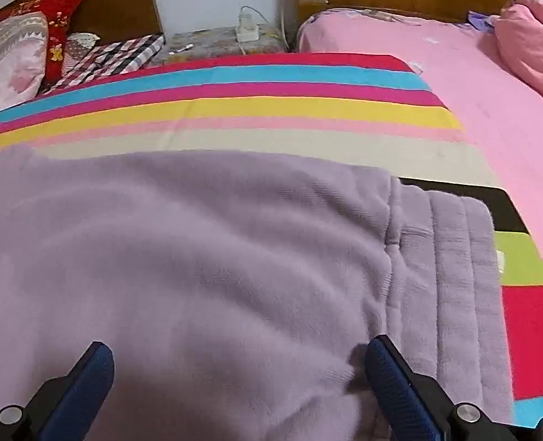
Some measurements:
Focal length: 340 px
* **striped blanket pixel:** 239,111
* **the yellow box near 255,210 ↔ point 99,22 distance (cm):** No yellow box in view
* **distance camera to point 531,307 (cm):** 14.1
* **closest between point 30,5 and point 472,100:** point 472,100
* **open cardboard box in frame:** No
